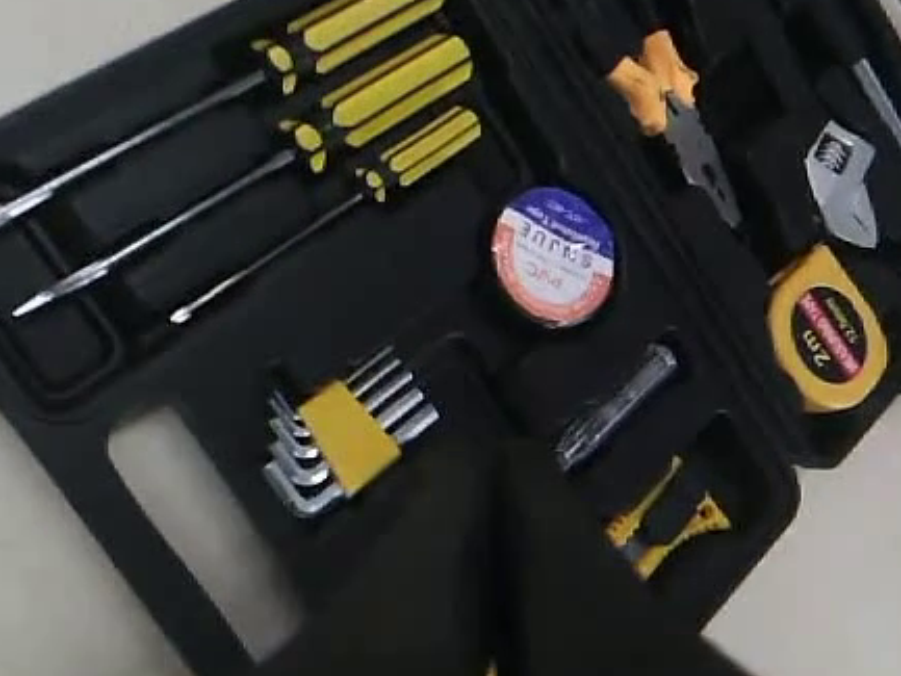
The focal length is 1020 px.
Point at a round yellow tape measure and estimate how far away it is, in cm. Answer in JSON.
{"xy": [827, 331], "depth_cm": 43.1}
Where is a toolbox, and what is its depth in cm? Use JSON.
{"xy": [623, 165], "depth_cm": 39.6}
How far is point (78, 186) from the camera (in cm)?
31.0
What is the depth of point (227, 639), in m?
0.296
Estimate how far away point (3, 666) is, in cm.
29.2
